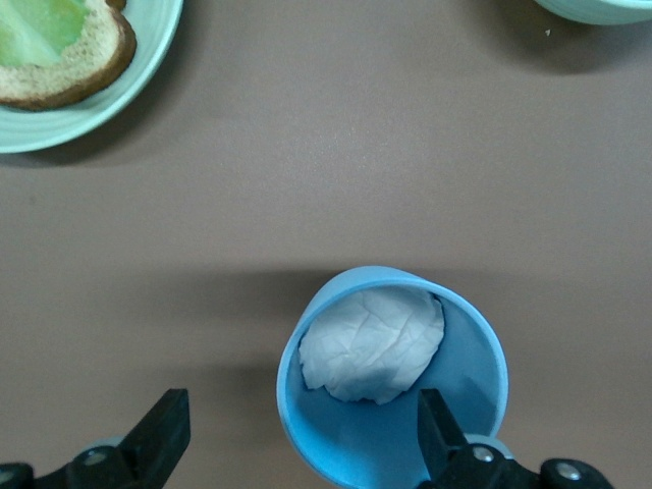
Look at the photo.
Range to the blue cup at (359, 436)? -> ~0.172 metres
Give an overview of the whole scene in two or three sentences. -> The view looks down on a plain grey-brown surface, with two black gripper fingers reaching in from the bottom around a blue cup that has a crumpled white wad inside. At the top left is a pale green plate with bread and a light green, leafy-looking topping. Part of another pale green dish is visible at the top right.
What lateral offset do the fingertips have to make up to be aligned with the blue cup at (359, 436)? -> 0.023 metres to the right
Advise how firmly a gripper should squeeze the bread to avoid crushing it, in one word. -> Gently
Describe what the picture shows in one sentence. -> A robot gripper is positioned at a blue cup holding a crumpled white wad, with a plate of bread topped with something pale green and the edge of another light green dish on a grey-brown surface.
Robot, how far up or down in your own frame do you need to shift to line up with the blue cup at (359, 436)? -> 0.020 metres down
